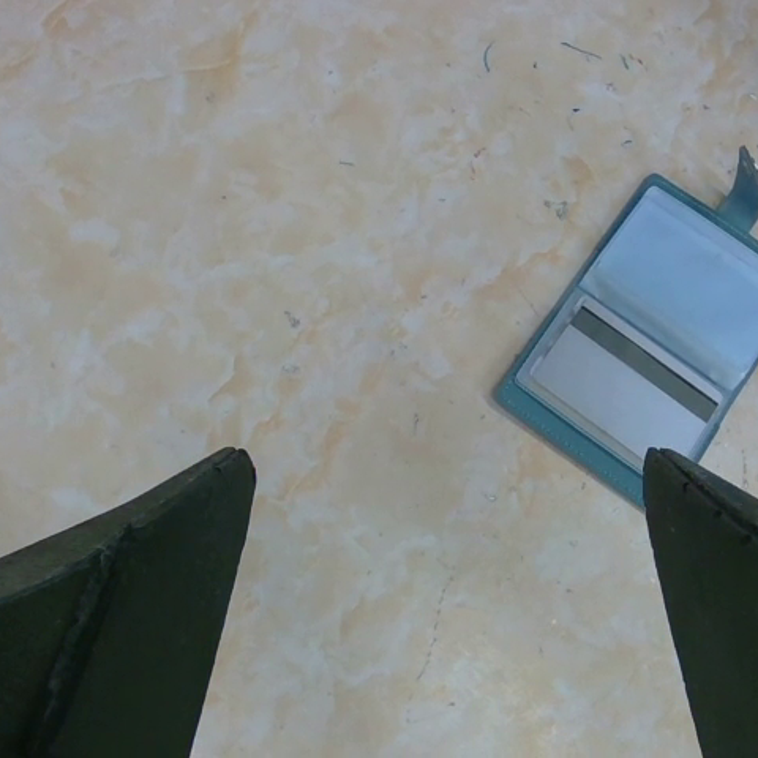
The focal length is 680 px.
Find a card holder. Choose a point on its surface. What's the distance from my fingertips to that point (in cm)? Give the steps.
Where the fingertips would meet: pixel (445, 468), depth ≈ 14.9 cm
Card holder: pixel (641, 356), depth ≈ 34.7 cm
Ahead = object depth − fingertip depth = 34.7 − 14.9 = 19.8 cm
Right of the fingertips ≈ 10.0 cm
Down from the fingertips ≈ -3.1 cm
Distance = √(ahead² + right² + down²) = √(19.8² + 10.0² + (-3.1)²) = 22.4 cm
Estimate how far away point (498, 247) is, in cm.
36.3
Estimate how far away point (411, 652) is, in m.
0.320
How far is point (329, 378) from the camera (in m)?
0.343
